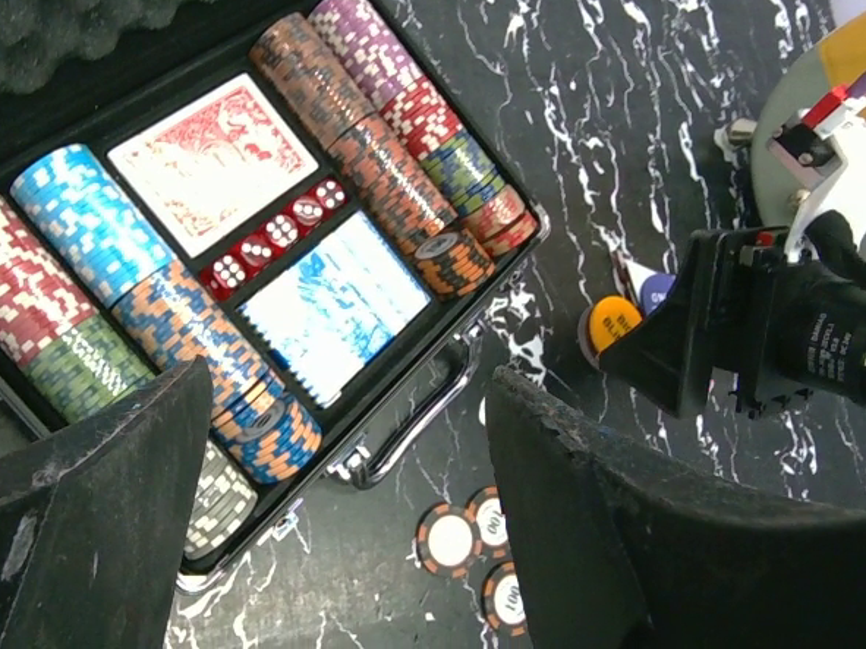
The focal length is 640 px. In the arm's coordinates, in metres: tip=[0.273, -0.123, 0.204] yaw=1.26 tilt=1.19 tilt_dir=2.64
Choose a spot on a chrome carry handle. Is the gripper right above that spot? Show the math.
Chrome carry handle: pixel (362, 466)
Spot straight below the gripper: (188, 430)
Offset right in the picture ≈ 0.091 m
Offset up in the picture ≈ -0.017 m
Picture right, in the arm's axes = (cos(yaw), sin(yaw)) = (cos(1.26), sin(1.26)) = (0.306, 0.952)
Picture up, in the arm's axes = (-sin(yaw), cos(yaw)) = (-0.952, 0.306)
Move = offset right · picture right + offset up · picture up = 0.091 · (0.306, 0.952) + (-0.017) · (-0.952, 0.306) = (0.044, 0.081) m
Goal = tip + move = (0.273, -0.123) + (0.044, 0.081) = (0.317, -0.042) m
Distance to move = √(0.044² + 0.081²) = 0.092 m
Lined up (within 0.02 m)? 0.092 ≥ 0.02, so no
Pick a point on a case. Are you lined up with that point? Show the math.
Case: pixel (103, 95)
Spot straight below the gripper: (188, 430)
Offset right in the picture ≈ -0.058 m
Offset up in the picture ≈ 0.151 m
Picture right, in the arm's axes = (cos(yaw), sin(yaw)) = (cos(1.26), sin(1.26)) = (0.306, 0.952)
Picture up, in the arm's axes = (-sin(yaw), cos(yaw)) = (-0.952, 0.306)
Move = offset right · picture right + offset up · picture up = -0.058 · (0.306, 0.952) + 0.151 · (-0.952, 0.306) = (-0.161, -0.009) m
Goal = tip + move = (0.273, -0.123) + (-0.161, -0.009) = (0.112, -0.132) m
Distance to move = √((-0.161)² + (-0.009)²) = 0.161 m
Lined up (within 0.02 m)? 0.161 ≥ 0.02, so no
